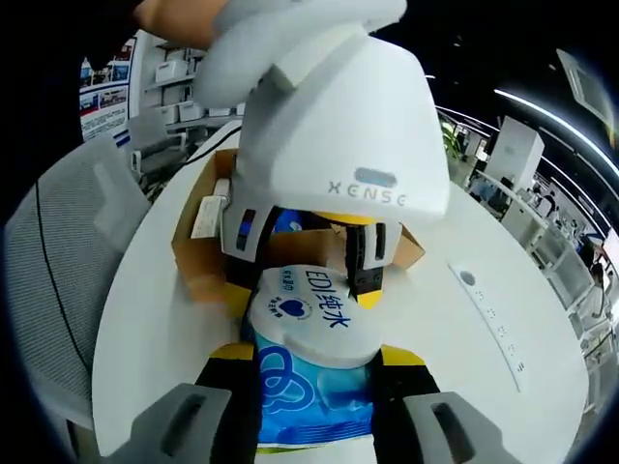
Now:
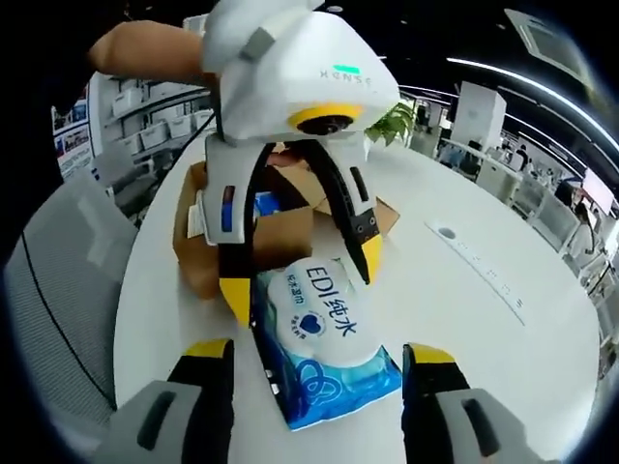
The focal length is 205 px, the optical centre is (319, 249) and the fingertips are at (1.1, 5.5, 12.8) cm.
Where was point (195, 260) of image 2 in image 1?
[195, 264]
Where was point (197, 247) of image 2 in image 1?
[201, 251]
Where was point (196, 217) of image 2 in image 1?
[210, 209]
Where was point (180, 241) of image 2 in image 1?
[180, 241]
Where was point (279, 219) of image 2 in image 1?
[294, 237]
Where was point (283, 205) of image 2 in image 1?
[305, 221]
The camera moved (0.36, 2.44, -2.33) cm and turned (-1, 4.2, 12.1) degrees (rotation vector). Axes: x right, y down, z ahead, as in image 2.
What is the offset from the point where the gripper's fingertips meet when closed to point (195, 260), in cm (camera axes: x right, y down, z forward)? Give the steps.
In image 1: (195, 264)
Lens distortion: too large to triangulate
Estimated depth ≈ 17.9 cm
Right of the camera ≈ -12.4 cm
Down from the camera ≈ 1.1 cm
From the fingertips = (right, down, depth) − fingertips = (-12.4, 1.1, 17.9) − (1.1, 5.5, 12.8) = (-13.5, -4.4, 5.1) cm
Between the fingers? no
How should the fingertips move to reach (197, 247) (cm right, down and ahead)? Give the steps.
In image 1: (201, 251)
Lens distortion: too large to triangulate
Estimated depth ≈ 17.3 cm
Right of the camera ≈ -11.7 cm
Down from the camera ≈ -0.2 cm
From the fingertips = (right, down, depth) − fingertips = (-11.7, -0.2, 17.3) − (1.1, 5.5, 12.8) = (-12.8, -5.7, 4.5) cm
Between the fingers? no
